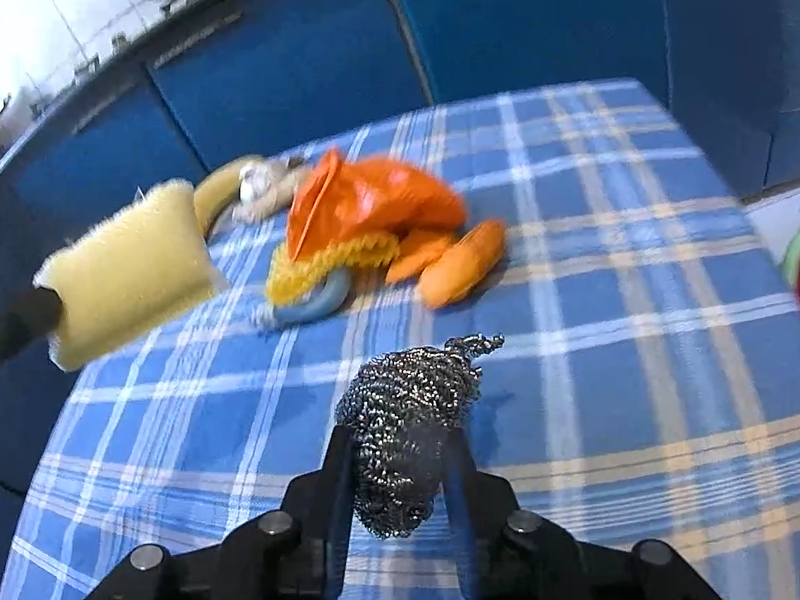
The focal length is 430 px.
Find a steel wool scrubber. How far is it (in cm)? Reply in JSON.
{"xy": [410, 413], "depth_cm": 11.9}
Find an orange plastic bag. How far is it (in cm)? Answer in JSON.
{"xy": [375, 201], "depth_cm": 22.6}
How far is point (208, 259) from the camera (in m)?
0.156
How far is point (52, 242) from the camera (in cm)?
64.6
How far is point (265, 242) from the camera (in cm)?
35.4
